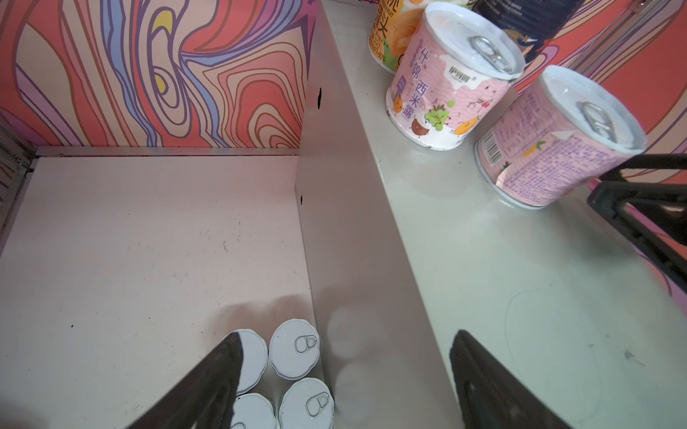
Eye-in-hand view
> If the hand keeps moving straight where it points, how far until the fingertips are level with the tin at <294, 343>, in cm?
Around 17.6 cm to go.
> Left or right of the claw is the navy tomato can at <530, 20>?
That's right.
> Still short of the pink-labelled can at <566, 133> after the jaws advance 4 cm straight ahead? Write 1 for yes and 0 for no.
1
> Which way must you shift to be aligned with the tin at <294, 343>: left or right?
It's left for the tin at <294, 343>.
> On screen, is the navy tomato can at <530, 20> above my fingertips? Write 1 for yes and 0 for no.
1.
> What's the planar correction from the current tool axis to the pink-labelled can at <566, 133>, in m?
Go 0.135 m right and 0.062 m up.
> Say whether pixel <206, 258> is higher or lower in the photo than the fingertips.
Pixel <206, 258> is higher in the photo.
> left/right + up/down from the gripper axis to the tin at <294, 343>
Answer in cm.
Go 7.3 cm left and 23.8 cm down.
